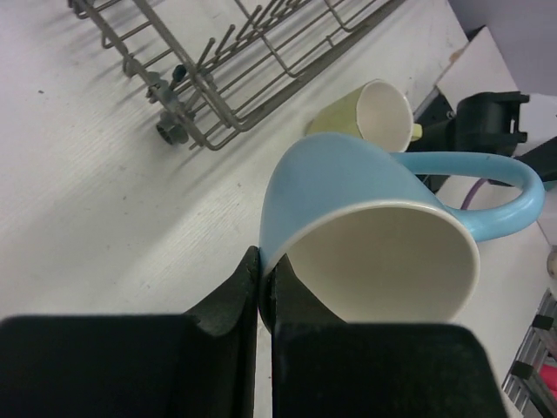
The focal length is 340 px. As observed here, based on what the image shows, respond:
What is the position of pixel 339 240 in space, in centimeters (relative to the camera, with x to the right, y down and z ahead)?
(3.0, 1.6, 18.5)

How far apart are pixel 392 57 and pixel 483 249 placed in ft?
1.245

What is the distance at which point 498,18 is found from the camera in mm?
596

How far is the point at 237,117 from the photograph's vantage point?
398 mm

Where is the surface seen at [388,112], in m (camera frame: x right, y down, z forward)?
(0.121, -0.114, 0.391)

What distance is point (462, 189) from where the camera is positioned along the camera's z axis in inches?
23.59

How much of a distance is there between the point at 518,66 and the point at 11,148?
2.599 ft

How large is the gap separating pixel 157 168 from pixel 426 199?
0.302 m

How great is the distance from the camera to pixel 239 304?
8.3 centimetres

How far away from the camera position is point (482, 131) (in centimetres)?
40.2

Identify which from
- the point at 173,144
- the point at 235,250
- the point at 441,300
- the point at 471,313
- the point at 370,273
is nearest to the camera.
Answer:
the point at 441,300

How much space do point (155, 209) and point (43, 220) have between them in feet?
0.320

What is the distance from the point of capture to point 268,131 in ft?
1.369

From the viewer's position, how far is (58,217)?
0.311 meters

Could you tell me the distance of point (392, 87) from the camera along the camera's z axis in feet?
1.192

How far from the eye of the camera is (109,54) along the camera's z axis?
33.3 cm

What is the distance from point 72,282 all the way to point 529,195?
355 millimetres

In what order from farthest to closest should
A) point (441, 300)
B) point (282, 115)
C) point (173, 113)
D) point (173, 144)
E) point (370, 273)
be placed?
1. point (282, 115)
2. point (173, 144)
3. point (173, 113)
4. point (370, 273)
5. point (441, 300)

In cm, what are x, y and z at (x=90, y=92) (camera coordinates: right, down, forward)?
(-18.7, -11.5, 32.5)

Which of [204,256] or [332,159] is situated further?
[204,256]

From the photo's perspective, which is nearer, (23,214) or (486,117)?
(23,214)

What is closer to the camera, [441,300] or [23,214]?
[441,300]

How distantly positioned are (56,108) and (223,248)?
0.697 ft
